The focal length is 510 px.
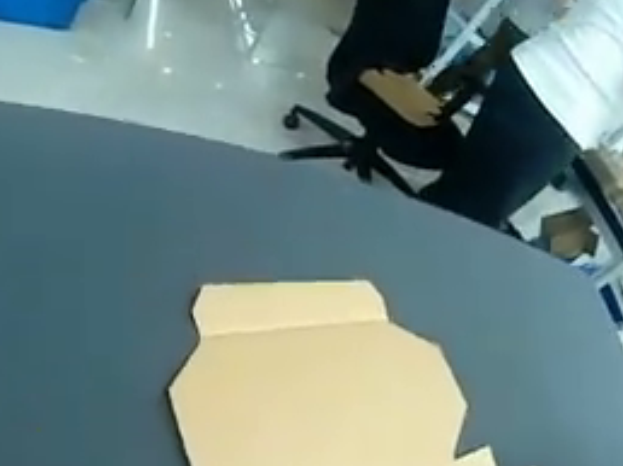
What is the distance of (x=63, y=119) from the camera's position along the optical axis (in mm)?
426

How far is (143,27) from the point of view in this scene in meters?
2.08

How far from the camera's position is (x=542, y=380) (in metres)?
0.55

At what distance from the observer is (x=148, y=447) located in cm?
27.8

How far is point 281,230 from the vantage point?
1.544 ft

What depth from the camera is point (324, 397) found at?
1.215ft

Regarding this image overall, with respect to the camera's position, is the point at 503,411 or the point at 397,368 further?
the point at 503,411

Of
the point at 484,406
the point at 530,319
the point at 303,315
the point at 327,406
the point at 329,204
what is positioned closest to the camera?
the point at 327,406

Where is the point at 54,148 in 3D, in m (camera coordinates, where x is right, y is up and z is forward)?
(-0.218, 0.082, 0.397)

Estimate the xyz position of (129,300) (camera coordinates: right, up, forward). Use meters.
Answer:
(-0.128, -0.045, 0.340)

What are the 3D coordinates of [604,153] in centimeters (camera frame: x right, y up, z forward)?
(94.3, 29.8, 144.1)

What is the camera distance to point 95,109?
5.198 feet

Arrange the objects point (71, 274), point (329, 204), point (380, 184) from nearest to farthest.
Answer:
point (71, 274), point (329, 204), point (380, 184)

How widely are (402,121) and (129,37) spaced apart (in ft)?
4.01

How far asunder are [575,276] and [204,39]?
1.99 m

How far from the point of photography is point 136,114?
1.66 m

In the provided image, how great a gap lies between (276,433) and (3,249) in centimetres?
23.5

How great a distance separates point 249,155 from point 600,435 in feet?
1.82

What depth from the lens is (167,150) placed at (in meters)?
0.47

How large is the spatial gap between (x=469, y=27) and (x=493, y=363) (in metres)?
2.64

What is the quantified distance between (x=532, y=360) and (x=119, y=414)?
0.47 m

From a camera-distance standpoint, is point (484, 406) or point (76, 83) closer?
point (484, 406)

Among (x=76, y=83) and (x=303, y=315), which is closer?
(x=303, y=315)
